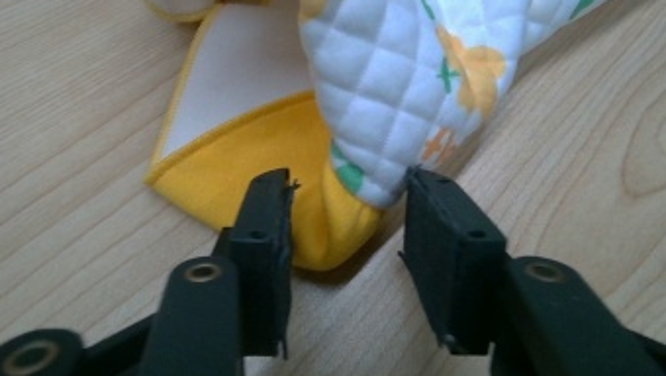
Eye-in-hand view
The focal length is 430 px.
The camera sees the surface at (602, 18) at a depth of 6.2 in.
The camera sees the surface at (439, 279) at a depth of 3.1 in.
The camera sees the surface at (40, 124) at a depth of 5.3 in.
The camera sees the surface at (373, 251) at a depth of 4.7 in.
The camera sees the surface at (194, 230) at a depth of 4.8 in.
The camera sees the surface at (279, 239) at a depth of 3.0 in.
